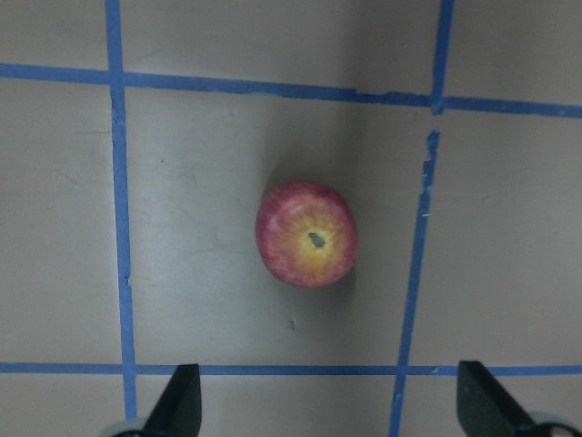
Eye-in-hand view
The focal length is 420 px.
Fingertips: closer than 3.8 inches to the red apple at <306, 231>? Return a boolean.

false

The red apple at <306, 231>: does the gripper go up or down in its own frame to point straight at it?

up

